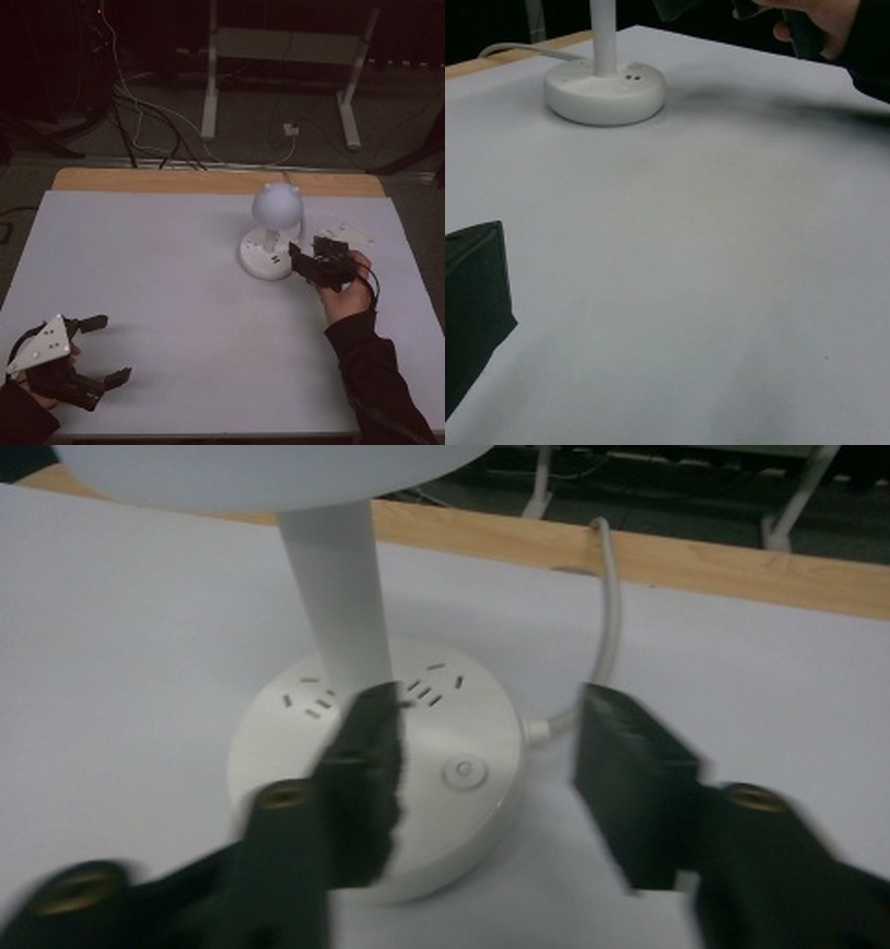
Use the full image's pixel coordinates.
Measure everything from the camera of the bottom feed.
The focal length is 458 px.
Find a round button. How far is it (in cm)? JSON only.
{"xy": [464, 771], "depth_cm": 16.7}
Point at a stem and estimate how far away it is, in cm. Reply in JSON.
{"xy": [334, 592], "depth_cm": 12.1}
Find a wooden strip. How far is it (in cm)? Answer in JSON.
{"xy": [735, 566], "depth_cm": 33.3}
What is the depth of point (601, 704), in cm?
9.2
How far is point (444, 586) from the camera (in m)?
0.29
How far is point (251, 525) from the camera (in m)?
0.35
